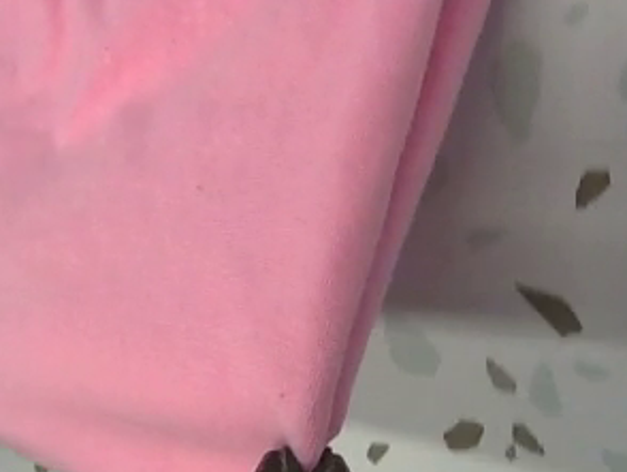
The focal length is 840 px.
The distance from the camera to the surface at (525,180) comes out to 7.8 inches.
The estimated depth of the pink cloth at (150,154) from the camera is 8.8 inches.
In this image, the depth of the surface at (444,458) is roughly 9.2 inches.
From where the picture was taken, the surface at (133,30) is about 9.2 inches away.
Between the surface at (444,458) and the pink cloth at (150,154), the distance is 4.6 inches.
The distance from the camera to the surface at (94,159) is 9.4 inches.
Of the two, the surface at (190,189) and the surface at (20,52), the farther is the surface at (20,52).
